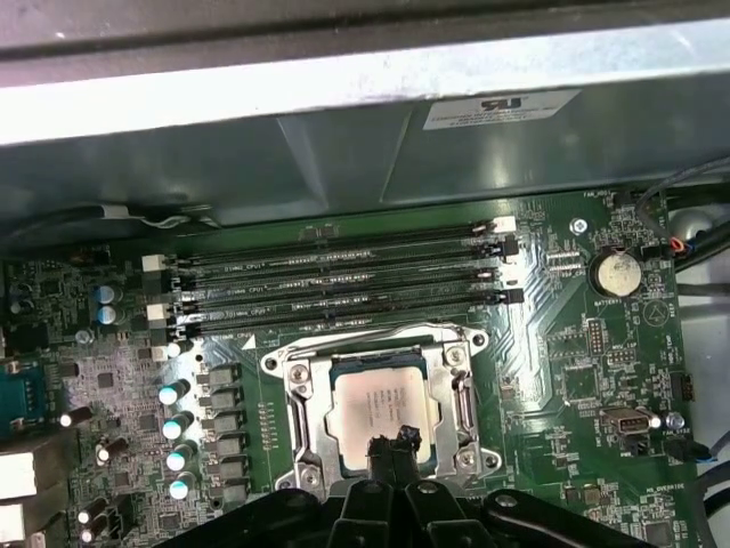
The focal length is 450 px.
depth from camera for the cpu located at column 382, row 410 approximately 19.9 cm
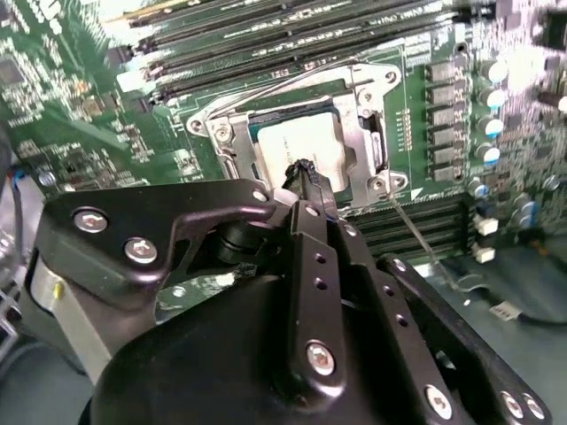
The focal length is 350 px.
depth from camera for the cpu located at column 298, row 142 approximately 16.9 cm
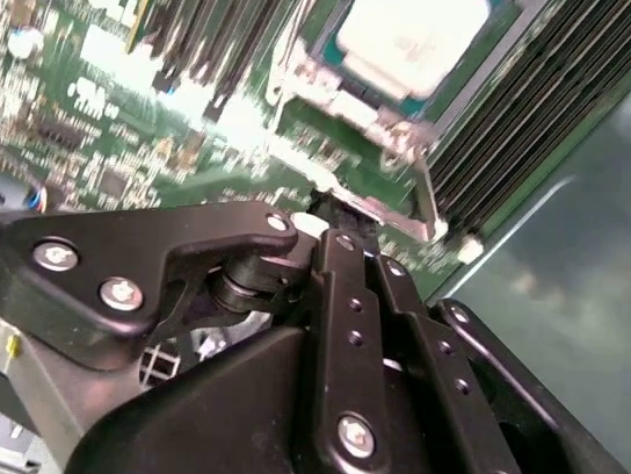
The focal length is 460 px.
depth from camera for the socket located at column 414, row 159 approximately 20.0 cm
